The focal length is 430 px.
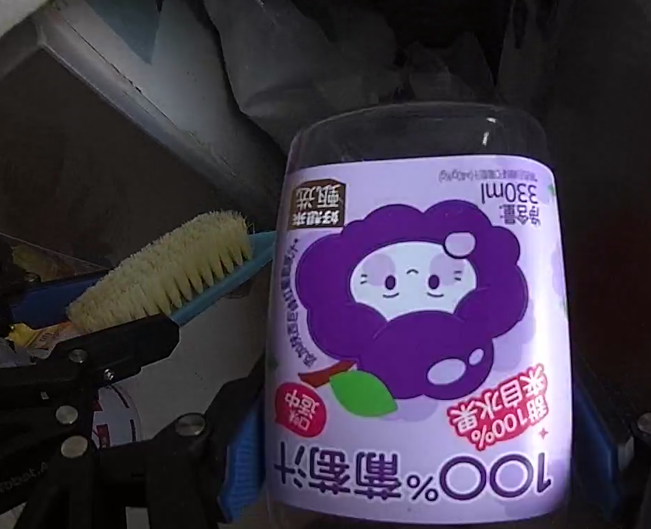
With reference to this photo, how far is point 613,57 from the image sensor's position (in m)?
0.166

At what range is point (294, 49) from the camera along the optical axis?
400mm

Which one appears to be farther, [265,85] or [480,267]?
[265,85]

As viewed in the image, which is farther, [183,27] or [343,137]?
[183,27]

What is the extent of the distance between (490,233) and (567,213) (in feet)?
1.069

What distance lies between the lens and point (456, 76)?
468 millimetres

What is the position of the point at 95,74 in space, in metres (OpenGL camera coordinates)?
(-0.189, 0.138, -0.274)

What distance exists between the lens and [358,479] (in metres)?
0.068

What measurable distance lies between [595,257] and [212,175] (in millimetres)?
411

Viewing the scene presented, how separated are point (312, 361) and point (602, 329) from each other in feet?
1.114

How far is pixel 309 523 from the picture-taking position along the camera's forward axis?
2.81 inches

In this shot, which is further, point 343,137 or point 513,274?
point 343,137

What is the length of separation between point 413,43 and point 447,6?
0.216 feet

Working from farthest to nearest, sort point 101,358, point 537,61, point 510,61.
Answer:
point 510,61
point 537,61
point 101,358

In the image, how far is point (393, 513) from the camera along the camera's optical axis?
6.5 centimetres

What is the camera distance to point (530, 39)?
284mm

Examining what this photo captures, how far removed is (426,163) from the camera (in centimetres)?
7.9

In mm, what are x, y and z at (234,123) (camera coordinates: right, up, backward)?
(-127, 181, -536)

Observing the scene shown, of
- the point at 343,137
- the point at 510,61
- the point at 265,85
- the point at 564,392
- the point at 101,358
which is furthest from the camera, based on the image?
the point at 265,85

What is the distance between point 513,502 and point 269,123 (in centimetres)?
49.3

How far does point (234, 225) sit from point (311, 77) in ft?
1.021

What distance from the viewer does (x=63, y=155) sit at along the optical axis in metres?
0.365

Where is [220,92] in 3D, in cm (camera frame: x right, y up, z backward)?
(-14.0, 20.8, -49.4)
